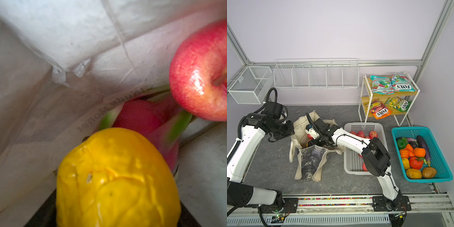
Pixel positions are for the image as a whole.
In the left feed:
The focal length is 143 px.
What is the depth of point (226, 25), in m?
0.07
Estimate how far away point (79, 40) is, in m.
0.07
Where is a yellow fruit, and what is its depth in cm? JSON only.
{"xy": [117, 186], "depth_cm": 5.9}
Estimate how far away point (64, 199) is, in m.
0.07
